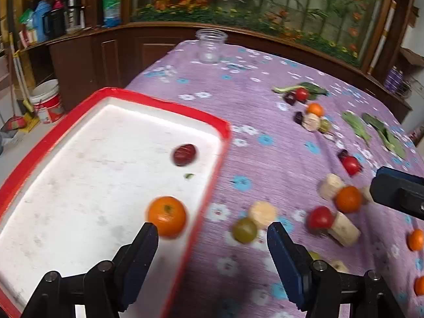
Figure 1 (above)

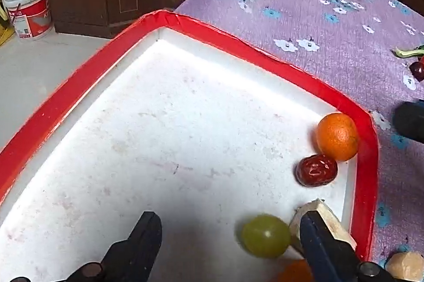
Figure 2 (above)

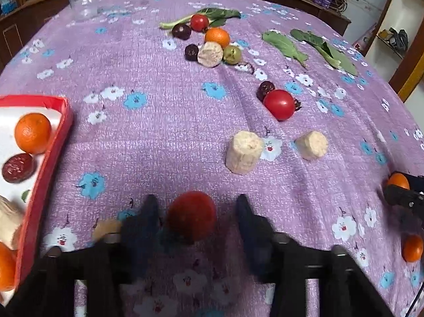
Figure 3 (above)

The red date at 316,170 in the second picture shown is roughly 2.1 centimetres across.
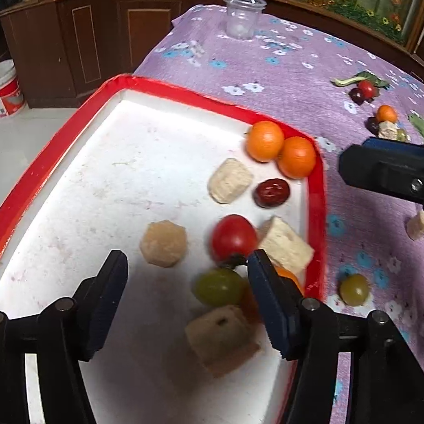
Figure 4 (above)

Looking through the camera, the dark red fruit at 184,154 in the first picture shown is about 21.6 centimetres away.
